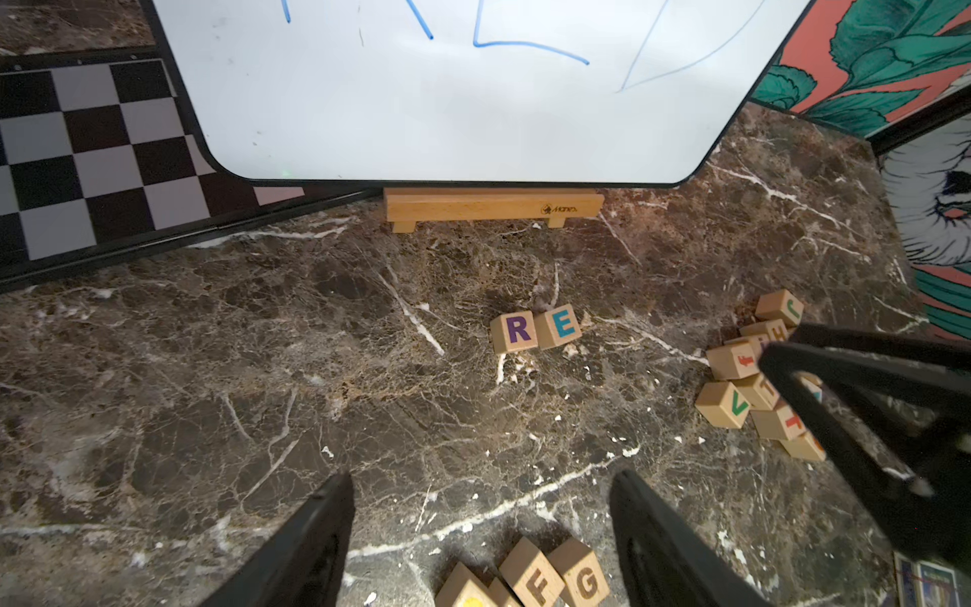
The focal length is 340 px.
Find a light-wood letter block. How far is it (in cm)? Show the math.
Position in the image: (574, 563)
Opposite edges: (564, 580), (599, 565)
Size in the image = √((599 − 564)² + (580 − 565)²) = 38 px
Real size ≈ 2.9 cm
Depth = focal length × real size / size in the image = 340 × 2.9 / 38 = 25.9 cm
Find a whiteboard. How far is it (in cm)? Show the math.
Position in the image: (480, 91)
Opposite edges: (180, 92), (748, 92)
Size in the image = 748 − 180 = 568 px
Real size ≈ 41.1 cm
Depth = focal length × real size / size in the image = 340 × 41.1 / 568 = 24.6 cm
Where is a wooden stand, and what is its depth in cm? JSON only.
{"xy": [416, 205], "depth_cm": 25.4}
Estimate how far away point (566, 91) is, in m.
0.246
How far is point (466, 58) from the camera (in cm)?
21.3
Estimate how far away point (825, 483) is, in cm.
37.5
